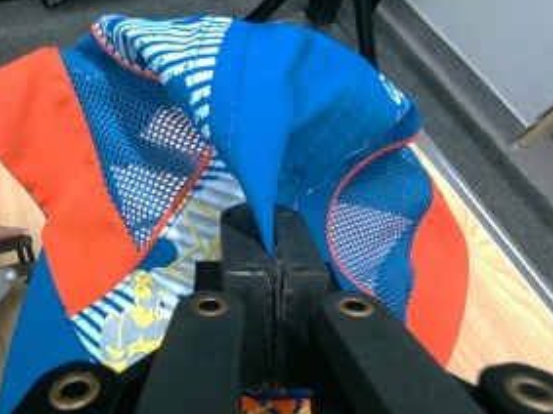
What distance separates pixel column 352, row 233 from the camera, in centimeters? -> 14.3 cm
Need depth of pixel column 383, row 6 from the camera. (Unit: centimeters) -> 168.1 cm
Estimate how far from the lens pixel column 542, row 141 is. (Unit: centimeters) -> 150.9 cm
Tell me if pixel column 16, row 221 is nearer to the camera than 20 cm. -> no
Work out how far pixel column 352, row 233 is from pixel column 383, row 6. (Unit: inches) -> 69.3 in
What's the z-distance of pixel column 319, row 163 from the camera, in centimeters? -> 13.8 cm
